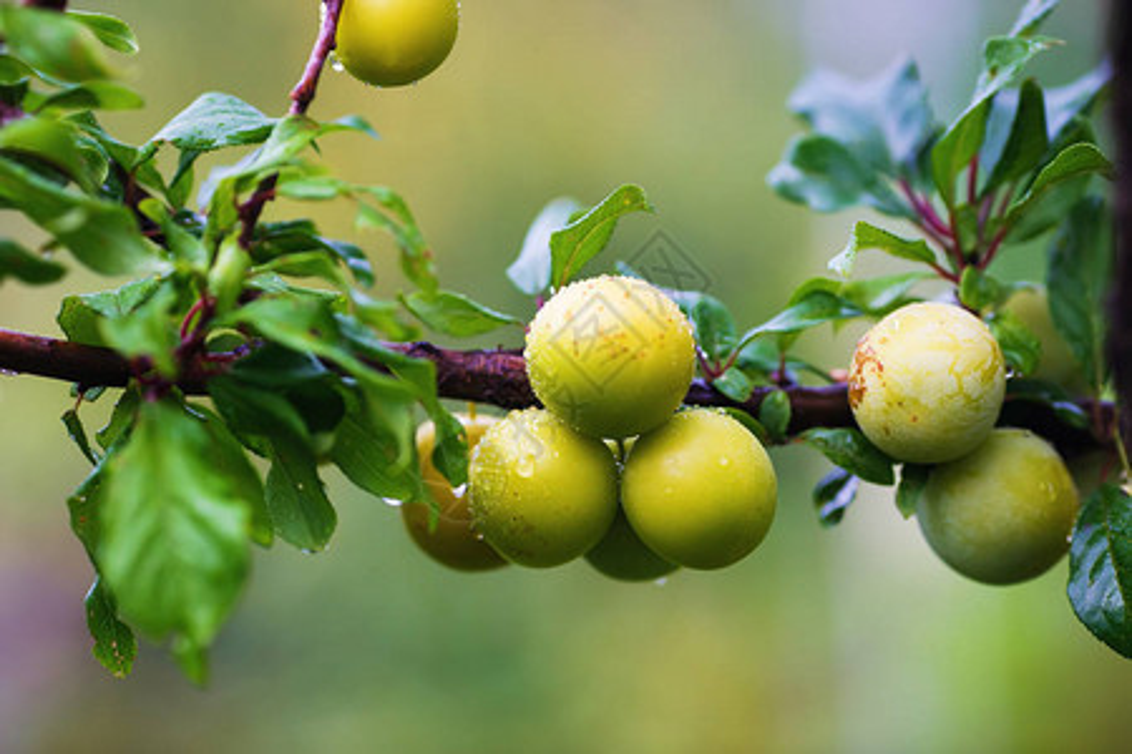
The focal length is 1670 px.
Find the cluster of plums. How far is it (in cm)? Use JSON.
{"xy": [604, 453], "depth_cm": 32.3}
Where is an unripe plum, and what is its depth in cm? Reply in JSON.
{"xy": [610, 355], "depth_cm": 30.2}
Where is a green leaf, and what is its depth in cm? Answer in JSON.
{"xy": [174, 526], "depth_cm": 25.2}
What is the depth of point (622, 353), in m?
0.30
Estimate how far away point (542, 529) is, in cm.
31.3
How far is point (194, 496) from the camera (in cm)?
25.5
